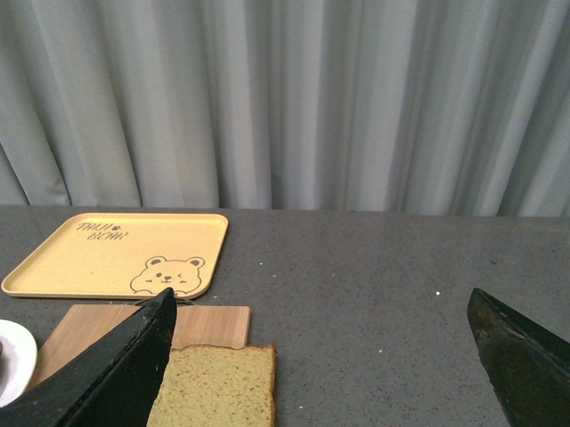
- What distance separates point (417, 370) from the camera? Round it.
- 40 cm
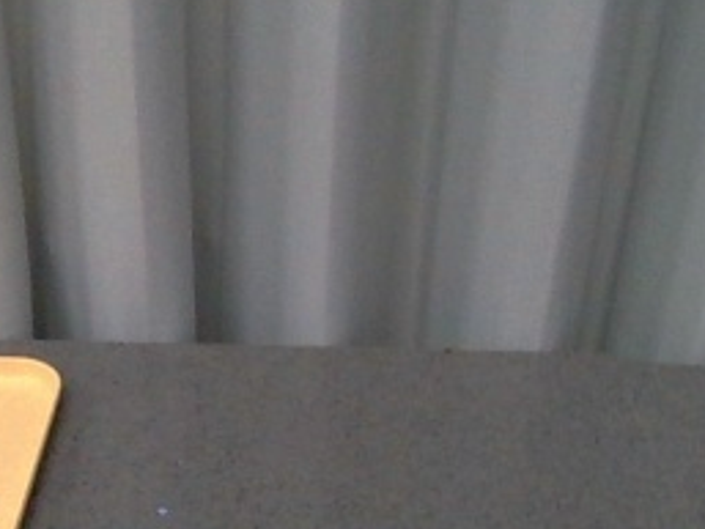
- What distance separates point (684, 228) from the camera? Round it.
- 73 cm
